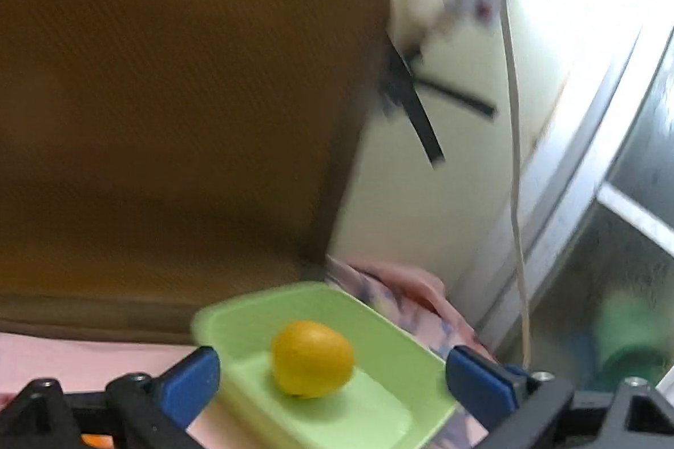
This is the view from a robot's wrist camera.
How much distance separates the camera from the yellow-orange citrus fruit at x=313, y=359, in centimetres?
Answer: 29.8 centimetres
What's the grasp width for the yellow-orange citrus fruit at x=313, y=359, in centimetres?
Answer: 6.2 centimetres
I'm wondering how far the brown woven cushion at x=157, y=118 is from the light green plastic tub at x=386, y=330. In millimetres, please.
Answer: 268 millimetres
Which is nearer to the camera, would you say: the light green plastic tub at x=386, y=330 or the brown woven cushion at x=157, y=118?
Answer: the brown woven cushion
